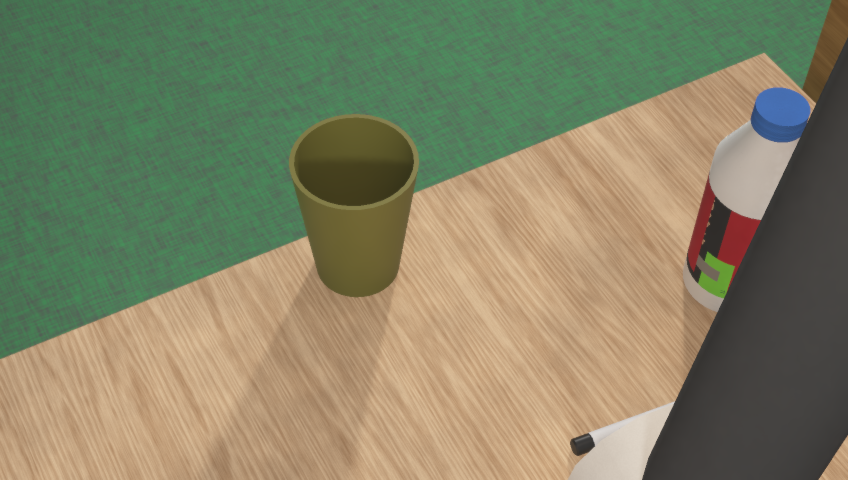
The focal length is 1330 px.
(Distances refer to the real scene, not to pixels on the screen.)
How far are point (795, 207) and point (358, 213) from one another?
345 millimetres

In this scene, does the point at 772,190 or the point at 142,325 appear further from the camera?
the point at 142,325

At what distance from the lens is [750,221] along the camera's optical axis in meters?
0.76

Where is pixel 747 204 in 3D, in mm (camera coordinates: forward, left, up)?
(754, -184, 20)

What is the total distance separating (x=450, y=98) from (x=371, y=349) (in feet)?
4.43

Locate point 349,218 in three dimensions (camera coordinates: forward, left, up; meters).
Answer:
(0.760, 0.043, 0.012)

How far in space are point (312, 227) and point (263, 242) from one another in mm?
1159

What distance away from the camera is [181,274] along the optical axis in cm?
189.5

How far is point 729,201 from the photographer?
761 millimetres

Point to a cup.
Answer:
(355, 177)

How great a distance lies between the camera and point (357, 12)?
225.4cm

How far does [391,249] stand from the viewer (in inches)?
31.69

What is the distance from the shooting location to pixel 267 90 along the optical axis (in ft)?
7.00

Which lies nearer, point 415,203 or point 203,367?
point 203,367

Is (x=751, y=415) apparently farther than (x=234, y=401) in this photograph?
No

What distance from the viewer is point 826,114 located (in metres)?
0.43

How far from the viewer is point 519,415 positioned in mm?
783

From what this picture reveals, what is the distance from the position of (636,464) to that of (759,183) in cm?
20.8
